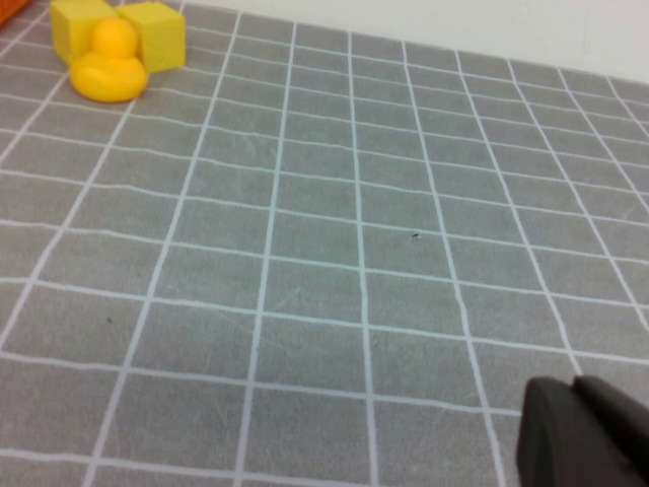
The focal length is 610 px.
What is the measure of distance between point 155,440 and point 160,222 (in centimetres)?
13.0

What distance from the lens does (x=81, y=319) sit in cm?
25.9

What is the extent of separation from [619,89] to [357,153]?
0.991 feet

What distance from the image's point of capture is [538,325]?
0.305m

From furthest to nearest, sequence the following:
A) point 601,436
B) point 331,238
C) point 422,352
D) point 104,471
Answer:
1. point 331,238
2. point 422,352
3. point 104,471
4. point 601,436

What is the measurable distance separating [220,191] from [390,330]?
0.132 m

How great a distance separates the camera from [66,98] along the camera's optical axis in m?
0.396

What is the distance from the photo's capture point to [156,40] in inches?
16.77

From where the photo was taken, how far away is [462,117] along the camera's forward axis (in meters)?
0.472

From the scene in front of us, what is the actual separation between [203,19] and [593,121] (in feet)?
1.112

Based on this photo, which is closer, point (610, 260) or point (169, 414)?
point (169, 414)

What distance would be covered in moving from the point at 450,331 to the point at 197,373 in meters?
0.121

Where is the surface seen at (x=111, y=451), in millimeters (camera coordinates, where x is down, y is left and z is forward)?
(68, 73, 216)

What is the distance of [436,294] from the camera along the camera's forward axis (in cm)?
31.0

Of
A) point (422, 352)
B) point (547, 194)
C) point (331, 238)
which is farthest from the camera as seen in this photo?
point (547, 194)

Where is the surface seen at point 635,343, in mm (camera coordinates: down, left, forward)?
(42, -157, 306)

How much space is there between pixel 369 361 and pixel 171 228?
0.410 ft

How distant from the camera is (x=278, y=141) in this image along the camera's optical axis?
0.403m

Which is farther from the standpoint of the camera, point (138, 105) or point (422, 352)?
point (138, 105)

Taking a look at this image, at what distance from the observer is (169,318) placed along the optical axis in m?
0.268

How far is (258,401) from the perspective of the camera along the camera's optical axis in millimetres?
242

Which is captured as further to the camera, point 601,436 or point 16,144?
point 16,144

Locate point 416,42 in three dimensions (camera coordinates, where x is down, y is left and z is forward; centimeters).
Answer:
(-20.0, -8.9, 56.4)
